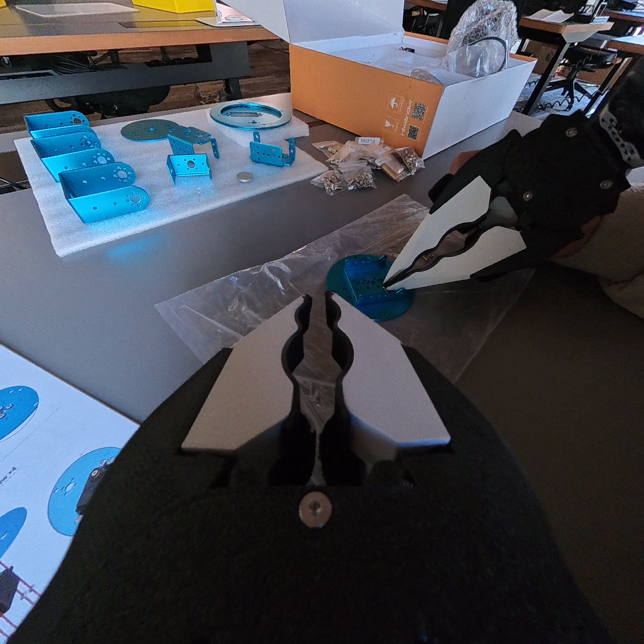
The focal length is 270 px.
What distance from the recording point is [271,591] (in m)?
0.04

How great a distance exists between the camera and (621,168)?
169 mm

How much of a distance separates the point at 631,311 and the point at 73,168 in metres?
0.59

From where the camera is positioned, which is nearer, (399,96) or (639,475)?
(639,475)

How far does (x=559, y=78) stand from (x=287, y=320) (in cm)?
520.7

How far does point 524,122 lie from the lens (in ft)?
1.76

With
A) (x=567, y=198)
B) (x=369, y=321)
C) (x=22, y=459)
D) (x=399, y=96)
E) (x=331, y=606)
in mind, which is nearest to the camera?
(x=331, y=606)

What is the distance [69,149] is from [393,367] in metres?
0.47

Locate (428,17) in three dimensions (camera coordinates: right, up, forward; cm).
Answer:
(95.6, 272.2, 241.8)

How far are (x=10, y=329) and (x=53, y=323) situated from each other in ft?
0.09

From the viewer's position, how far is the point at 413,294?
240 millimetres

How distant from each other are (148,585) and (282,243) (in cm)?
26.2

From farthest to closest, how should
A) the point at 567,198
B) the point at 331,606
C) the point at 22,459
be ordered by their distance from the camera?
the point at 567,198, the point at 22,459, the point at 331,606

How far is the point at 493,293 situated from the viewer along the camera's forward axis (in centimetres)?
24.9

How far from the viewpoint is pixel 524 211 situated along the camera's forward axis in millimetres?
192

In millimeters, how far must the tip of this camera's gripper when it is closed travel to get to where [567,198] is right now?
180

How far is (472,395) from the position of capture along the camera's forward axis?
189 mm

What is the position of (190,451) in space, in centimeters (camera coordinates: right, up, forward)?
(-3.1, -3.0, 6.4)

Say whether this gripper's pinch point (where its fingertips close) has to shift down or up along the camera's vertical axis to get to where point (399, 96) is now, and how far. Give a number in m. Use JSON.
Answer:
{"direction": "up", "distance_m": 0.293}

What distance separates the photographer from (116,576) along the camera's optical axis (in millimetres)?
42

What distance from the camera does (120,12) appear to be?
949 millimetres

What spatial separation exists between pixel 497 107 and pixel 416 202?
1.109 ft

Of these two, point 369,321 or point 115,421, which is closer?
point 369,321

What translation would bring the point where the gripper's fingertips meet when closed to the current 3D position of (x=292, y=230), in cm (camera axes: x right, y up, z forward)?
(-3.2, 8.2, 13.5)

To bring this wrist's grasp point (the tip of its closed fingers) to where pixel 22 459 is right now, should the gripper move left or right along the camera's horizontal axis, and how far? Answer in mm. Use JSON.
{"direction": "left", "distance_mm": 166}

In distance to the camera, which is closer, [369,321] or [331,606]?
[331,606]

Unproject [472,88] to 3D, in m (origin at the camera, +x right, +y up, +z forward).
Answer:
(0.214, 0.331, 0.383)
